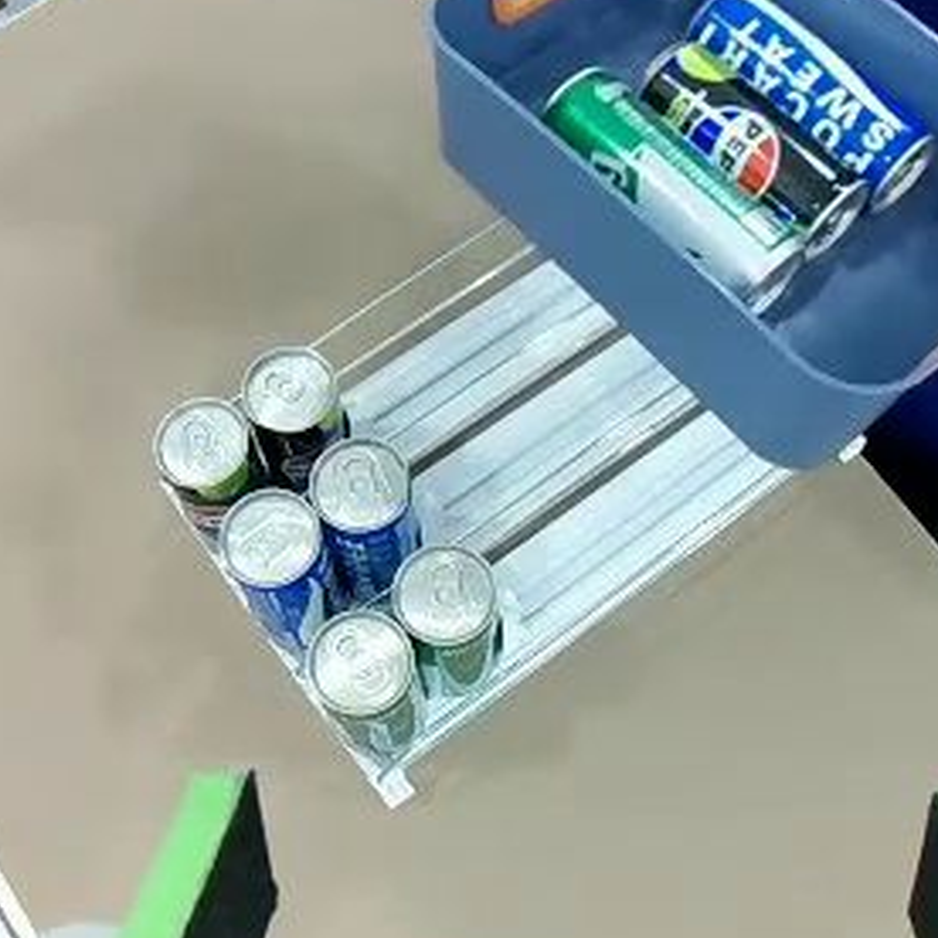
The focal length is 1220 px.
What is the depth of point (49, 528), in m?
0.73
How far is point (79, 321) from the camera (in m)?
0.79
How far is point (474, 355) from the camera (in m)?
0.79
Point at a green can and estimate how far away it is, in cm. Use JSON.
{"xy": [752, 249], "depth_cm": 51.0}
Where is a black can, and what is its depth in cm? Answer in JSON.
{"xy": [745, 134], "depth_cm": 53.3}
